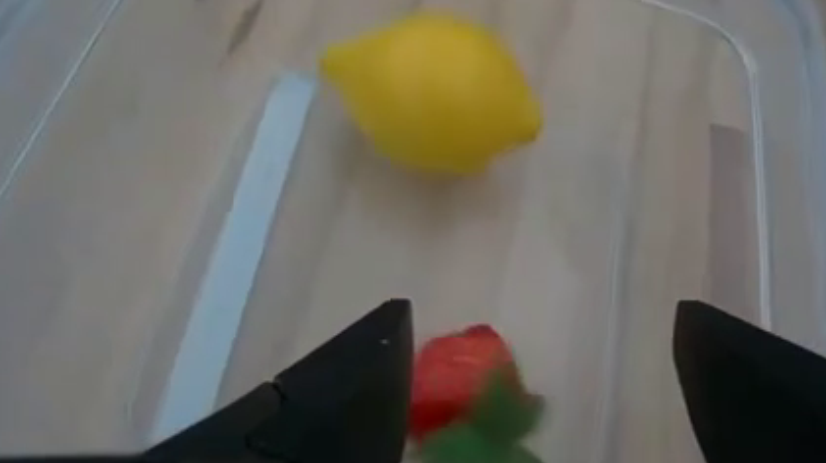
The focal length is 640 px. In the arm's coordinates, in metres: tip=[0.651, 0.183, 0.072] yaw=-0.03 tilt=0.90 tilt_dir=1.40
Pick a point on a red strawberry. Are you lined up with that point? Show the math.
Red strawberry: pixel (460, 385)
Spot straight below the gripper: (488, 420)
Error right in the picture ≈ -0.007 m
Error up in the picture ≈ 0.008 m
Picture right, in the arm's axes = (cos(yaw), sin(yaw)) = (cos(-0.03), sin(-0.03)) = (1.000, -0.030)
Picture up, in the arm's axes = (-sin(yaw), cos(yaw)) = (0.030, 1.000)
Move = error right × picture right + error up × picture up = -0.007 × (1.000, -0.030) + 0.008 × (0.030, 1.000) = (-0.007, 0.008) m
Goal = tip + move = (0.651, 0.183) + (-0.007, 0.008) = (0.644, 0.191) m
Length of the move = √((-0.007)² + 0.008²) = 0.011 m
Lined up (within 0.02 m)? 0.011 < 0.02, so yes
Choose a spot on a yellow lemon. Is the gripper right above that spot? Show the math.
Yellow lemon: pixel (430, 87)
Spot straight below the gripper: (488, 420)
Error right in the picture ≈ -0.021 m
Error up in the picture ≈ 0.077 m
Picture right, in the arm's axes = (cos(yaw), sin(yaw)) = (cos(-0.03), sin(-0.03)) = (1.000, -0.030)
Picture up, in the arm's axes = (-sin(yaw), cos(yaw)) = (0.030, 1.000)
Move = error right × picture right + error up × picture up = -0.021 × (1.000, -0.030) + 0.077 × (0.030, 1.000) = (-0.019, 0.078) m
Goal = tip + move = (0.651, 0.183) + (-0.019, 0.078) = (0.632, 0.261) m
Length of the move = √((-0.019)² + 0.078²) = 0.080 m
Lined up (within 0.02 m)? 0.080 ≥ 0.02, so no
